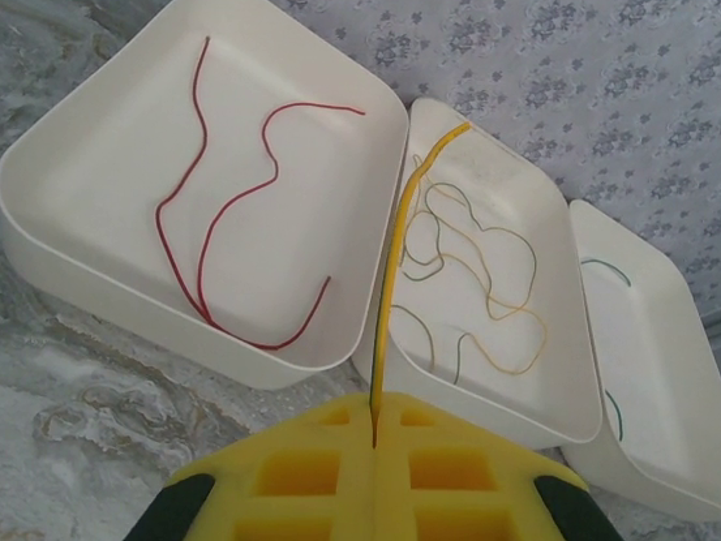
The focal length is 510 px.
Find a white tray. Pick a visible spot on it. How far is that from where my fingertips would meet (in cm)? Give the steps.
Where the fingertips would meet: pixel (373, 424), depth ≈ 9.3 cm
White tray: pixel (82, 181), depth ≈ 39.4 cm
Forward = object depth − fingertip depth = 39.4 − 9.3 = 30.1 cm
Right of the fingertips ≈ -22.1 cm
Down from the fingertips ≈ -7.4 cm
Distance = √(forward² + right² + down²) = √(30.1² + (-22.1)² + (-7.4)²) = 38.1 cm
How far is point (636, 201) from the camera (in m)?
0.70
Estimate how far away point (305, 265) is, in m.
0.47
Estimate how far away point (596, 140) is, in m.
0.64
